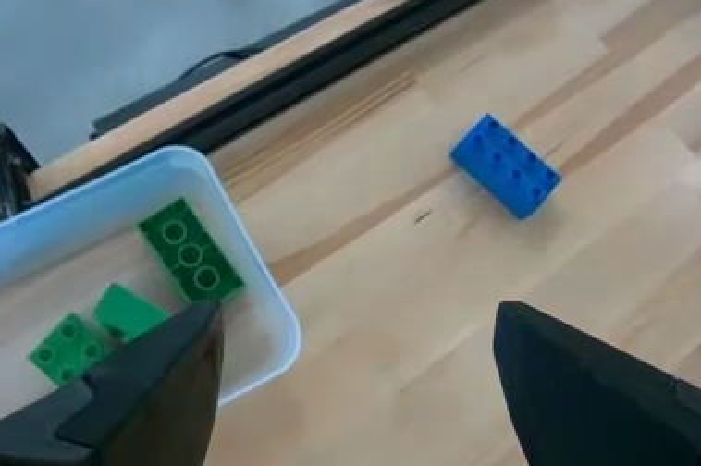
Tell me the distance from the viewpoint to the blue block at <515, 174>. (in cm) The depth is 38.1 cm.
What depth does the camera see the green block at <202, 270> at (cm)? Looks like 33.8 cm.
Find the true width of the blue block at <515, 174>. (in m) 0.035 m
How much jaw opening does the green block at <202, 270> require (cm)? Approximately 3.0 cm.
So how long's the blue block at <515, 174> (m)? I'd put the blue block at <515, 174> at 0.064 m.
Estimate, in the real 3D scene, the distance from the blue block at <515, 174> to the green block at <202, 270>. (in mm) Around 204 mm.
